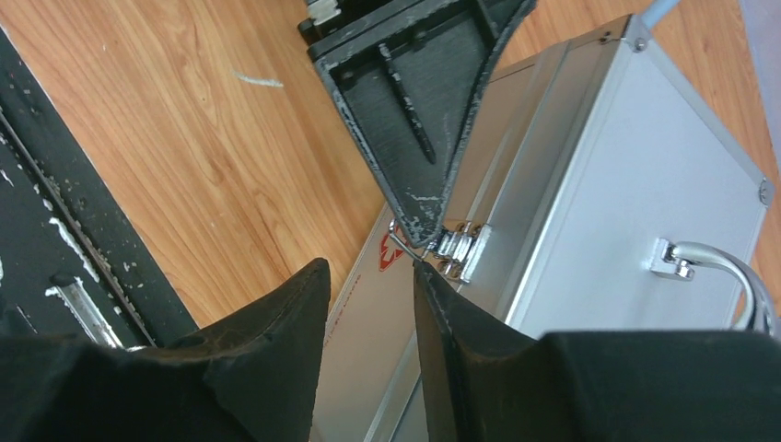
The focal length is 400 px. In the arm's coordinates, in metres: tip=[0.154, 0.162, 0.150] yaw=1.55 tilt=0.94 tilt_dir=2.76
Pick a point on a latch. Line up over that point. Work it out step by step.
Latch: pixel (454, 250)
Spot straight below the gripper: (292, 241)
Gap right in the picture: about 0.052 m
Gap up in the picture: about 0.002 m
Picture right, in the arm's axes = (cos(yaw), sin(yaw)) = (cos(1.55), sin(1.55)) = (0.021, 1.000)
Picture up, in the arm's axes = (-sin(yaw), cos(yaw)) = (-1.000, 0.021)
Move = gap right * picture right + gap up * picture up = 0.052 * (0.021, 1.000) + 0.002 * (-1.000, 0.021) = (-0.001, 0.052) m
Target = tip + move = (0.154, 0.162) + (-0.001, 0.052) = (0.153, 0.214) m
Distance to move = sqrt((-0.001)^2 + 0.052^2) = 0.052 m
Lined up already (within 0.02 m)? 0.052 >= 0.02, so no
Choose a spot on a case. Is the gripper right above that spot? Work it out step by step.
Case: pixel (609, 170)
Spot straight below the gripper: (292, 241)
Gap right in the picture: about 0.104 m
Gap up in the picture: about 0.038 m
Picture right, in the arm's axes = (cos(yaw), sin(yaw)) = (cos(1.55), sin(1.55)) = (0.021, 1.000)
Picture up, in the arm's axes = (-sin(yaw), cos(yaw)) = (-1.000, 0.021)
Move = gap right * picture right + gap up * picture up = 0.104 * (0.021, 1.000) + 0.038 * (-1.000, 0.021) = (-0.036, 0.105) m
Target = tip + move = (0.154, 0.162) + (-0.036, 0.105) = (0.118, 0.267) m
Distance to move = sqrt((-0.036)^2 + 0.105^2) = 0.111 m
Lined up (within 0.02 m)? 0.111 >= 0.02, so no
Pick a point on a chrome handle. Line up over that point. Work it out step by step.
Chrome handle: pixel (679, 255)
Spot straight below the gripper: (292, 241)
Gap right in the picture: about 0.143 m
Gap up in the picture: about 0.000 m
Picture right, in the arm's axes = (cos(yaw), sin(yaw)) = (cos(1.55), sin(1.55)) = (0.021, 1.000)
Picture up, in the arm's axes = (-sin(yaw), cos(yaw)) = (-1.000, 0.021)
Move = gap right * picture right + gap up * picture up = 0.143 * (0.021, 1.000) + 0.000 * (-1.000, 0.021) = (0.003, 0.143) m
Target = tip + move = (0.154, 0.162) + (0.003, 0.143) = (0.157, 0.305) m
Distance to move = sqrt(0.003^2 + 0.143^2) = 0.143 m
Lined up already (within 0.02 m)? 0.143 >= 0.02, so no
